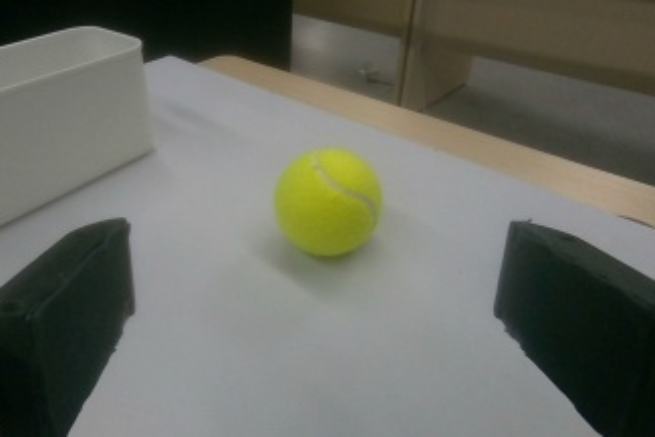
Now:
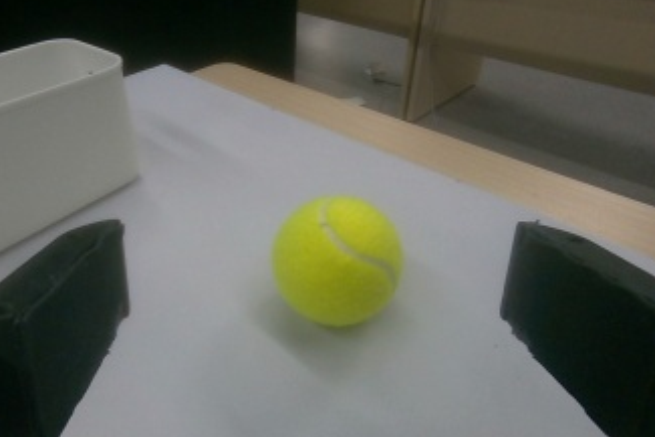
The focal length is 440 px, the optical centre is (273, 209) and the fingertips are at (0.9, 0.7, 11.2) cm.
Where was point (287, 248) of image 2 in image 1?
[286, 188]
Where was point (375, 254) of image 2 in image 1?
[359, 190]
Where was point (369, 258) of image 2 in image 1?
[354, 193]
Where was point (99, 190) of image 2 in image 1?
[115, 160]
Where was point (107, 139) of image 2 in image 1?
[128, 112]
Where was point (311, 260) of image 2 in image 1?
[305, 195]
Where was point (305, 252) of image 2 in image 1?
[300, 189]
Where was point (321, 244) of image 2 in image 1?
[314, 182]
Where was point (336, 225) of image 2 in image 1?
[326, 167]
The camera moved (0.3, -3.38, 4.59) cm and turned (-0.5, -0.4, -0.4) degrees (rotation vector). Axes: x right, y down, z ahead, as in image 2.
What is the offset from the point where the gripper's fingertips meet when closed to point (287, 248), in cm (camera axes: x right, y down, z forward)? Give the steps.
Match in image 1: (286, 188)
Lens distortion: small
With the camera's turn undone = (286, 188) rotated by (0.5, 0.4, 0.4) degrees = (289, 184)
Shift in y = 184 - 248 = -64 px
Pixels from centre = 184 - 209 = -25 px
Depth = (focal length · move down - pixels from centre · move ahead) / shift = (440 · (-3.38) - (-25) · 4.59) / (-64) = (-1487.2 - (-114.75)) / (-64) = -1372.45 / (-64) = 21.4 cm
Right of the camera = (x - centre x) · depth / focal length = (287 - 273) · 21.4 / 440 = 0.7 cm
Down from the camera = (y - centre y) · depth / focal length = (248 - 209) · 21.4 / 440 = 1.9 cm
Offset = (right, down, depth) - fingertips = (0.7, 1.9, 21.4) - (0.9, 0.7, 11.2) = (-0.2, 1.2, 10.2) cm
Would closing now pinch that exact spot? no
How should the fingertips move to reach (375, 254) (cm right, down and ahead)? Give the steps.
Match in image 1: (359, 190)
Lens distortion: small
With the camera's turn undone = (359, 190) rotated by (0.5, 0.4, 0.4) degrees = (362, 187)
Shift in y = 187 - 254 = -67 px
Pixels from centre = 187 - 209 = -22 px
Depth = (focal length · move down - pixels from centre · move ahead) / shift = (440 · (-3.38) - (-22) · 4.59) / (-67) = (-1487.2 - (-100.98)) / (-67) = -1386.22 / (-67) = 20.7 cm
Right of the camera = (x - centre x) · depth / focal length = (375 - 273) · 20.7 / 440 = 4.8 cm
Down from the camera = (y - centre y) · depth / focal length = (254 - 209) · 20.7 / 440 = 2.1 cm
Offset = (right, down, depth) - fingertips = (4.8, 2.1, 20.7) - (0.9, 0.7, 11.2) = (3.9, 1.4, 9.5) cm
Would closing now pinch that exact spot? no
